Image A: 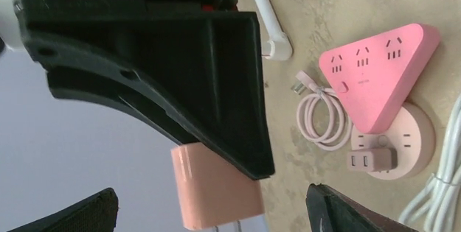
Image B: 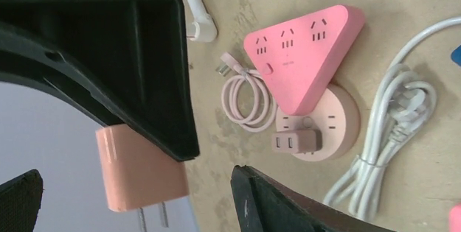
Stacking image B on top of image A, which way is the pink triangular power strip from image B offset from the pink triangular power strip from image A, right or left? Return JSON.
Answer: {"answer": "left"}
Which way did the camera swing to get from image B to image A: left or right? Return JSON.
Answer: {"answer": "left"}
